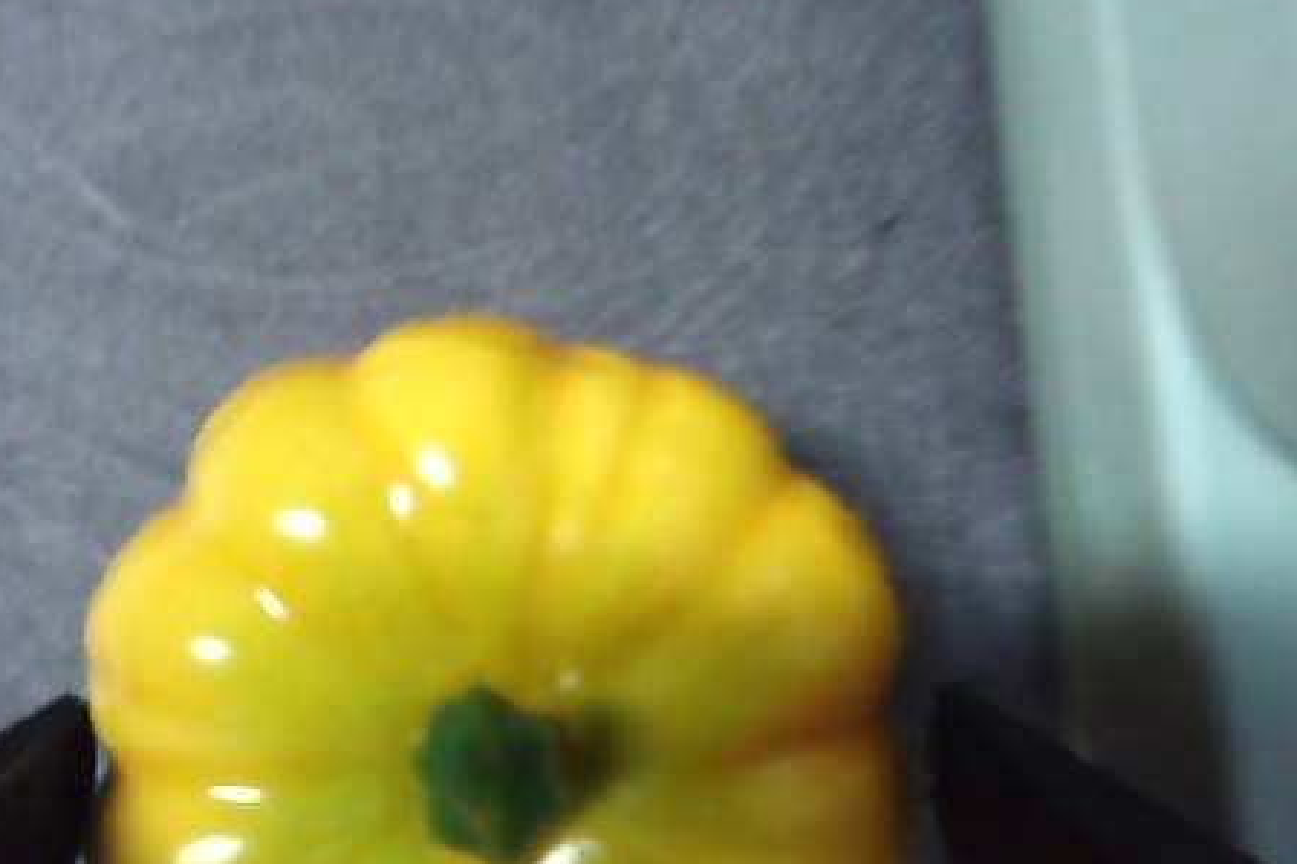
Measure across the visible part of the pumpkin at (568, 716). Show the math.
Actual size ≈ 6.2 cm
Edges: (97, 723), (883, 712)
Size in pixels = √((883 − 97)² + (723 − 712)²) = 786 px
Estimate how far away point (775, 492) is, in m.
0.10
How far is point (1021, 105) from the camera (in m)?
0.13
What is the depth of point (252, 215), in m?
0.17
